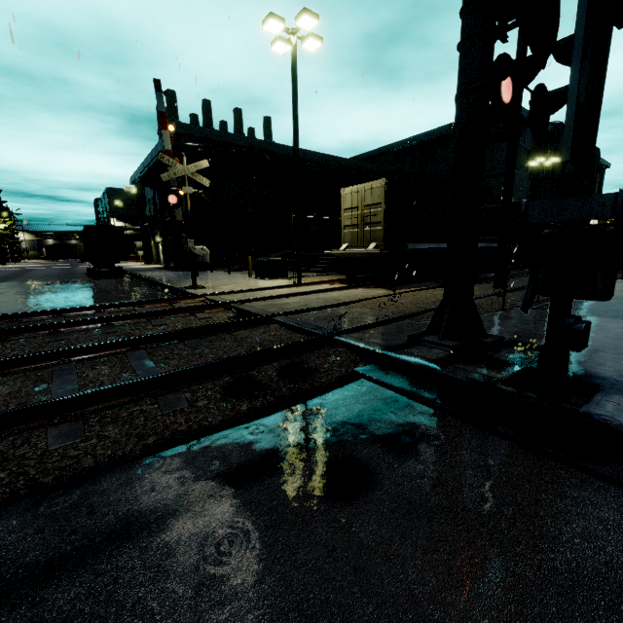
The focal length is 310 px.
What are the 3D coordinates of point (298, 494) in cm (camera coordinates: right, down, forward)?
(-10, 136, 231)

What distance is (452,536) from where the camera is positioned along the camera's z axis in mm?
1952

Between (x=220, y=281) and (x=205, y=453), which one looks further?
(x=220, y=281)

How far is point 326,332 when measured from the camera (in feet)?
18.7

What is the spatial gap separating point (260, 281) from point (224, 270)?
30.3 ft

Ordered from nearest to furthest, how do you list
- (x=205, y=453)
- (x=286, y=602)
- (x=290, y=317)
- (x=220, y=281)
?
(x=286, y=602)
(x=205, y=453)
(x=290, y=317)
(x=220, y=281)

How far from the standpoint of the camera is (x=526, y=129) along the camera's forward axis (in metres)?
35.8

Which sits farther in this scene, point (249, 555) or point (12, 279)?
point (12, 279)

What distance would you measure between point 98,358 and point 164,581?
4.28m

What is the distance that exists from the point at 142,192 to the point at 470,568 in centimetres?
4590

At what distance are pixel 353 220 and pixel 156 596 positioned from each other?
1331 centimetres

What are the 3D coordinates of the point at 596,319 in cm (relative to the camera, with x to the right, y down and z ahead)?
(585, 17, 639)

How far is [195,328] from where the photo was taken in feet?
19.5

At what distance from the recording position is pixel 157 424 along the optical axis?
3.16 meters

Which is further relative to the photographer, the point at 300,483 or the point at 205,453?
the point at 205,453

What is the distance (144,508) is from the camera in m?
2.21

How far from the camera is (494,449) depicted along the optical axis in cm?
279

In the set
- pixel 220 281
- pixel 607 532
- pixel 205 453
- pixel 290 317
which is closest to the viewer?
pixel 607 532

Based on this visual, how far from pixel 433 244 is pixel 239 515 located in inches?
561

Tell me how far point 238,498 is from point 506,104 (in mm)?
4908

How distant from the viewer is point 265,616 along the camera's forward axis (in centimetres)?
154

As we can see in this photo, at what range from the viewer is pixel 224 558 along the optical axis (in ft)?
6.04

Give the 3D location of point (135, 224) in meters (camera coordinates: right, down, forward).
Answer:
(-38.78, -19.23, 68.75)
